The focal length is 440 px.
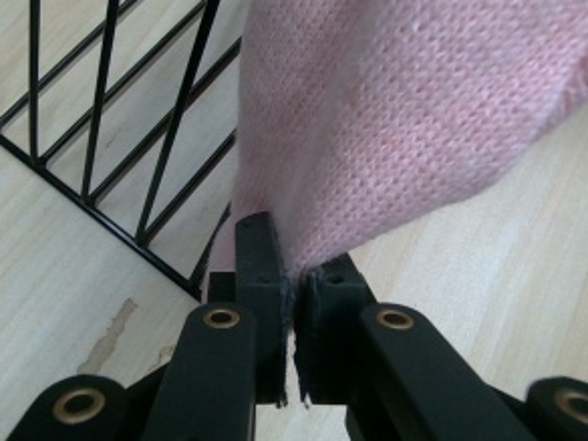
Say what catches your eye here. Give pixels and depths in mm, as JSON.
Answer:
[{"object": "pink knit", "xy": [419, 109], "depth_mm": 76}]

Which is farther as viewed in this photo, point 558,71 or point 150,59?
point 150,59

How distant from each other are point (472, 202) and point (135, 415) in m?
0.22

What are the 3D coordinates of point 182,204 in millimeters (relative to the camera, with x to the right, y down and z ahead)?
(-55, -8, 209)

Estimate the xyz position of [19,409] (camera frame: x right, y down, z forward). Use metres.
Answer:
(-0.115, 0.080, 0.170)

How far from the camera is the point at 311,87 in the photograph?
8.8 cm

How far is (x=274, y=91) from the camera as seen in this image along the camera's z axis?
0.09 meters

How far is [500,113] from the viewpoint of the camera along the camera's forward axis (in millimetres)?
76

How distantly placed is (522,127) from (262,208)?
5.9 centimetres

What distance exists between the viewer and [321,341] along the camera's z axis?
0.08 meters

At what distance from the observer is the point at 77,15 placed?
22.9cm

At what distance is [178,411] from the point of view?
5.1 cm

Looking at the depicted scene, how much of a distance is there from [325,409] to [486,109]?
0.520 ft

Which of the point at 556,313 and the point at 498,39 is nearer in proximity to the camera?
the point at 498,39

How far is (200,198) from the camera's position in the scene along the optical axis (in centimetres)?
21.2

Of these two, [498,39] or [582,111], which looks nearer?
[498,39]

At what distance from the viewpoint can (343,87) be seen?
0.08 meters

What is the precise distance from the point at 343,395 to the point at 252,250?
0.109 feet
